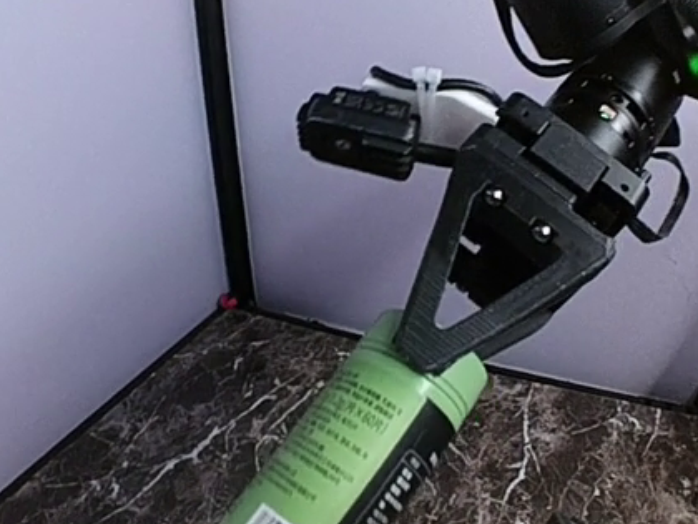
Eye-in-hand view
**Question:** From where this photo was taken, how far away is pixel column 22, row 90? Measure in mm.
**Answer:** about 513 mm

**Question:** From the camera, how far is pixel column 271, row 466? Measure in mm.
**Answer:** about 189 mm

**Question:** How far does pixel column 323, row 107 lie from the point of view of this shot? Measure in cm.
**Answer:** about 24.4 cm

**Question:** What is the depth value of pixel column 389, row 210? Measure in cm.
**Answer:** about 77.3 cm

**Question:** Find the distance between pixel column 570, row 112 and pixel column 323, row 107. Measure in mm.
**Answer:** about 110 mm

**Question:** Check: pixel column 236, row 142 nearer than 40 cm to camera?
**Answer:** no

